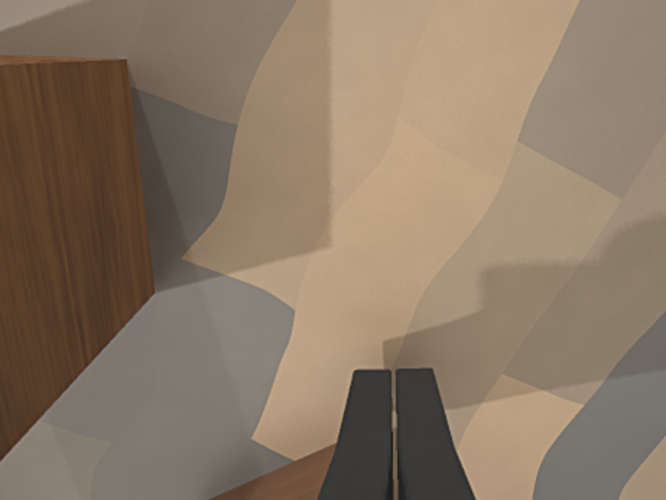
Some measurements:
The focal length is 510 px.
> Check whether the spot at (535, 429) lies right of the TCP.
yes
> Check whether the spot at (91, 451) lies right of the TCP.
no
> How far ahead of the fingertips, along the gripper's axis, is the spot at (91, 451)?
1.0 cm
> How far is the spot at (535, 429) beyond where the jaws currently end, along the gripper axis?
1.2 cm
